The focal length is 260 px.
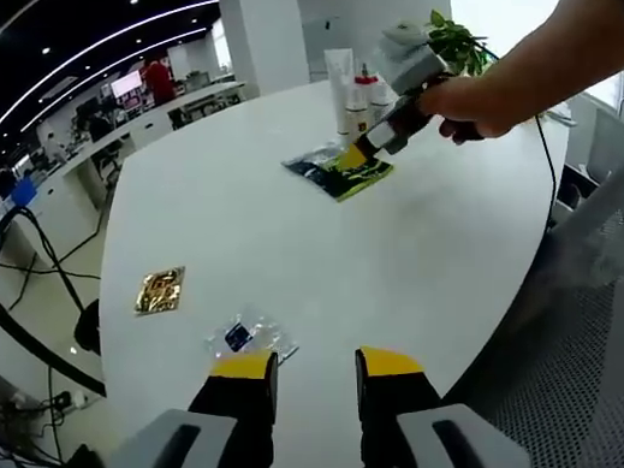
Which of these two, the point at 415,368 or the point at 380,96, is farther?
the point at 380,96

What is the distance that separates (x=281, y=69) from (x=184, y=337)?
2.984 meters

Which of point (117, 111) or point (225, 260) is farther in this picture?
point (117, 111)

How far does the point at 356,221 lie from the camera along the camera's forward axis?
11.69 inches

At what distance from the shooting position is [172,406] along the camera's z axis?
15.7 cm

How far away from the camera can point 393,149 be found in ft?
0.969

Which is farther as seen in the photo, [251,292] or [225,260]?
[225,260]

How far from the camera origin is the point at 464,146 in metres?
0.420

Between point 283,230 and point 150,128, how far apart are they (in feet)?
7.289

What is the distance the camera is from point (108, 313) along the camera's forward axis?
0.784 feet

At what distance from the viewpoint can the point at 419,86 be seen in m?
0.216

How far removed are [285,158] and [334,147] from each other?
9.4cm

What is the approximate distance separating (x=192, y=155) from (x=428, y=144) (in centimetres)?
55.2

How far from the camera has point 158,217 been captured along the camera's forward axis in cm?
38.6

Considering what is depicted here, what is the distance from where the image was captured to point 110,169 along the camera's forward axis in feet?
10.803

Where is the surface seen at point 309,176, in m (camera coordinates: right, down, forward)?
(-0.004, -0.090, 0.389)

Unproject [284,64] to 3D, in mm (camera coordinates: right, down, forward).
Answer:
(-317, -1928, 2419)
